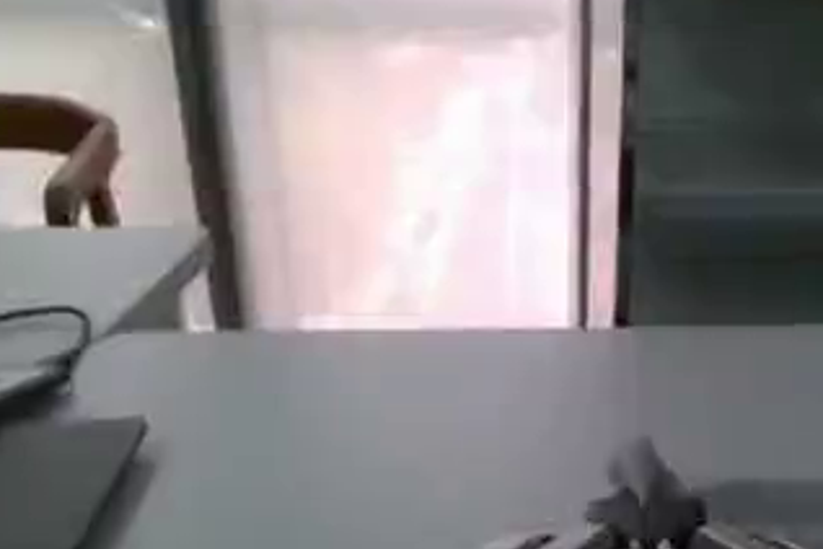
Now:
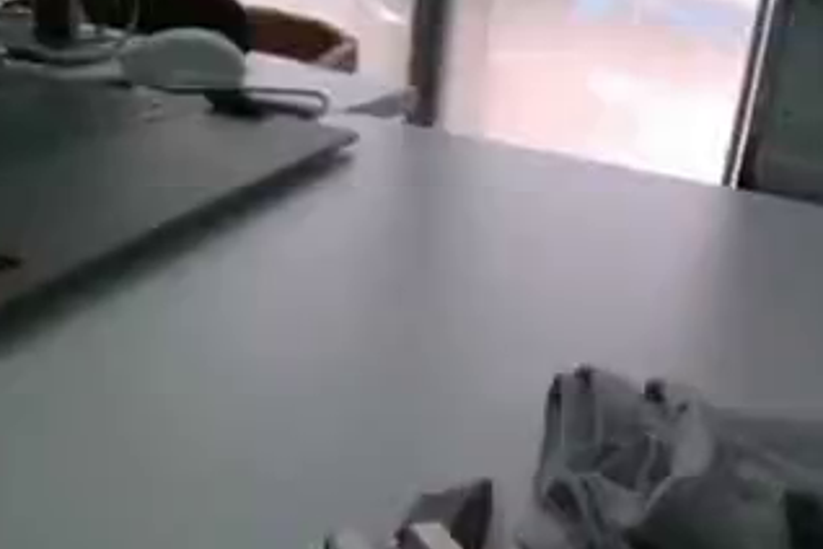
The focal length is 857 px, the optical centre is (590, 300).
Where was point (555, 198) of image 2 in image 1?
[471, 461]
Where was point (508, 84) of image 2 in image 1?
[309, 128]
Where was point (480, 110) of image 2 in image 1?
[282, 163]
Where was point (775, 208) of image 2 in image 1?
[743, 364]
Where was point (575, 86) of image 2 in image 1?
[388, 118]
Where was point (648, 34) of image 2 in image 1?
[458, 48]
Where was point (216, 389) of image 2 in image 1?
out of view
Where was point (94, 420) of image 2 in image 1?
out of view
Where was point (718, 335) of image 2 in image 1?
out of view
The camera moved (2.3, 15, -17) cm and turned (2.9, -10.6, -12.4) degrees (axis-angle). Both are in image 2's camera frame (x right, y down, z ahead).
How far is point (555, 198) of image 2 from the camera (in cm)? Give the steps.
In image 1: (471, 461)
Lens distortion: small
Corrected for the turn = (471, 461) rotated by (-2.9, 10.6, 12.4) degrees = (592, 492)
Disparity in y = 492 - 198 = 294 px
Pixels from centre = 492 - 300 = 192 px
Depth = (focal length · move down - pixels from centre · move ahead) / disparity = (857 · 15 - 192 · (-17)) / 294 = (12855 - (-3264)) / 294 = 16119 / 294 = 54.8 cm
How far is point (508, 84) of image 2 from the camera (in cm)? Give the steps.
In image 1: (309, 128)
Lens distortion: small
Corrected for the turn = (309, 128) rotated by (-2.9, 10.6, 12.4) degrees = (513, 141)
Disparity in y = 141 - 84 = 57 px
Pixels from centre = 141 - 300 = -159 px
Depth = (focal length · move down - pixels from centre · move ahead) / disparity = (857 · 15 - (-159) · (-17)) / 57 = (12855 - 2703) / 57 = 10152 / 57 = 178.1 cm
